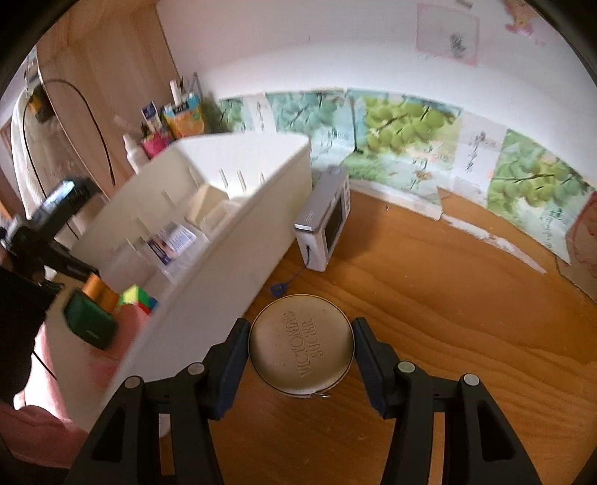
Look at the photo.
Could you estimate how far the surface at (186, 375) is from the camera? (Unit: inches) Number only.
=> 2.6
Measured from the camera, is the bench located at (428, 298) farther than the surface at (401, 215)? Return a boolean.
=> False
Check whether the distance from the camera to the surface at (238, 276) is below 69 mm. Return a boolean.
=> False
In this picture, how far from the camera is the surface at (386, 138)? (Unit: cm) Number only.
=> 27.8
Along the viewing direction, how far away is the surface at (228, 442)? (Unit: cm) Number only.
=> 13.0
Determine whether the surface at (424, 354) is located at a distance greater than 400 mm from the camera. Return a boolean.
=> False
